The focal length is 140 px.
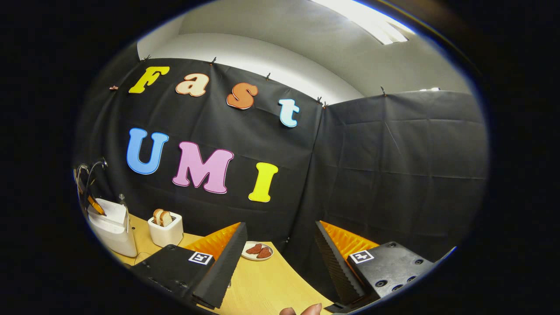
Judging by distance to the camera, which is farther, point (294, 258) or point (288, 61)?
point (288, 61)

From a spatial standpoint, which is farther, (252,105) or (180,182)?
(252,105)

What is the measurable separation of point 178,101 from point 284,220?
50.89 inches

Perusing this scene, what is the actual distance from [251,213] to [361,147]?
901 mm

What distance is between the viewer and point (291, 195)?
1069 millimetres

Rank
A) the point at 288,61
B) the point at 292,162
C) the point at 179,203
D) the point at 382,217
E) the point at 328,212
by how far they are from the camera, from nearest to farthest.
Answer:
1. the point at 382,217
2. the point at 179,203
3. the point at 328,212
4. the point at 292,162
5. the point at 288,61

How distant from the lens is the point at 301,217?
3.316 ft

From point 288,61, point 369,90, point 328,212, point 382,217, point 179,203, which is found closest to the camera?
point 382,217

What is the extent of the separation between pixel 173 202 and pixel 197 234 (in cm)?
29.4

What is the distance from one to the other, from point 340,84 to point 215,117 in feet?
6.808

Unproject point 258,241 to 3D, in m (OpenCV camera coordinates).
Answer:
(-0.165, 0.703, 0.905)

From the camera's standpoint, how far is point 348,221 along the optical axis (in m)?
0.693

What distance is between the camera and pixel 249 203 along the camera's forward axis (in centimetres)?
89.5

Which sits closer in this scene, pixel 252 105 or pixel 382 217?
pixel 382 217

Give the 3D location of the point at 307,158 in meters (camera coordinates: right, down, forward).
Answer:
(0.235, -0.021, 1.181)

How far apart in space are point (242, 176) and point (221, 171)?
14.2 centimetres

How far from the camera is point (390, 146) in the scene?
63.8cm

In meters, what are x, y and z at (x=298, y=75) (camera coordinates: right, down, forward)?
(0.221, -1.195, 1.423)

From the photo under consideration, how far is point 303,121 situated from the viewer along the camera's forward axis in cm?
120.9

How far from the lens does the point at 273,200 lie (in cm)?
99.4

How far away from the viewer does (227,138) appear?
2.851ft

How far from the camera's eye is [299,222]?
1.005 m

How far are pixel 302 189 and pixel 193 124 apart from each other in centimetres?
99.1
